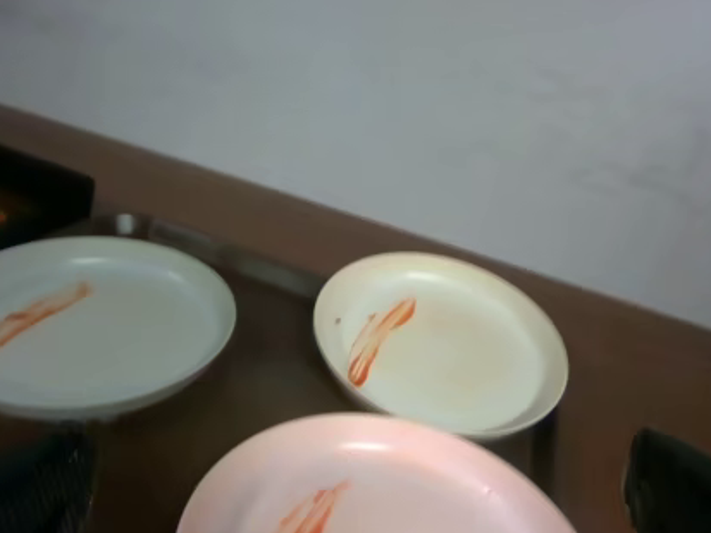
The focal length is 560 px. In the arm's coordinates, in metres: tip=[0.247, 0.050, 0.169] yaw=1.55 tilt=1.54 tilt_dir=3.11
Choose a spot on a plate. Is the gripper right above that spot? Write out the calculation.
Plate: pixel (76, 325)
Where the gripper would land: below the image
Error right in the image ≈ -0.161 m
Error up in the image ≈ 0.249 m
Image right, in the arm's axes = (cos(yaw), sin(yaw)) = (cos(1.55), sin(1.55)) = (0.021, 1.000)
Image up, in the arm's axes = (-sin(yaw), cos(yaw)) = (-1.000, 0.021)
Move = error right × image right + error up × image up = -0.161 × (0.021, 1.000) + 0.249 × (-1.000, 0.021) = (-0.252, -0.156) m
Goal = tip + move = (0.247, 0.050) + (-0.252, -0.156) = (-0.005, -0.106) m
Distance to move = √((-0.252)² + (-0.156)²) = 0.296 m
Lined up (within 0.02 m)? 0.296 ≥ 0.02, so no
